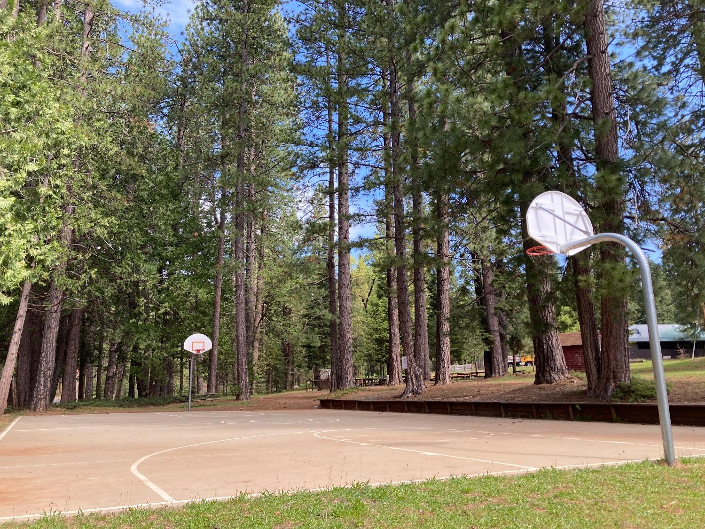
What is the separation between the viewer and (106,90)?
1925cm

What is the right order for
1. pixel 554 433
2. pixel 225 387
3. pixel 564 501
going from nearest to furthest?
pixel 564 501 < pixel 554 433 < pixel 225 387

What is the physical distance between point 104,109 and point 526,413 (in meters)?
18.0

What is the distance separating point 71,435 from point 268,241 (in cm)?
2339

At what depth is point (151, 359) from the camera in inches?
1027

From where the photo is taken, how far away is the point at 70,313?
25.9m

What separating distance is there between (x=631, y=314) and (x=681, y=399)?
6.67 feet

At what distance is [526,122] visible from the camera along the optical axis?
1086 centimetres

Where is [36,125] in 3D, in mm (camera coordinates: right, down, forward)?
(-8285, -3647, 14070)

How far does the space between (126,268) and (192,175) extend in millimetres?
8710

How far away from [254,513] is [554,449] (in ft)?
15.7

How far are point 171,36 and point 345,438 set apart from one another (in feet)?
57.6

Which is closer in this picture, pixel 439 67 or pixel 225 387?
pixel 439 67

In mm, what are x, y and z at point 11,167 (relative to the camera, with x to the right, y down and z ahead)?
(-9322, -2651, 14695)

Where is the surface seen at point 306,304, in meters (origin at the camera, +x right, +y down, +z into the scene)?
(-3.21, 2.80, 37.22)

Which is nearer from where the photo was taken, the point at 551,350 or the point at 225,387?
the point at 551,350

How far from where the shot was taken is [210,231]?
29906 mm

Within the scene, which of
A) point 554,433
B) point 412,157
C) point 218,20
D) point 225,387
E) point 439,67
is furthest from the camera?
point 225,387

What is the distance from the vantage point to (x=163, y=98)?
2795 centimetres

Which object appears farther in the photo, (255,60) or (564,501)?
(255,60)

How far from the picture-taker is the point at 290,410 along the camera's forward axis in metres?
20.4

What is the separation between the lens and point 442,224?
13.5 m

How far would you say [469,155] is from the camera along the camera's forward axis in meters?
13.1
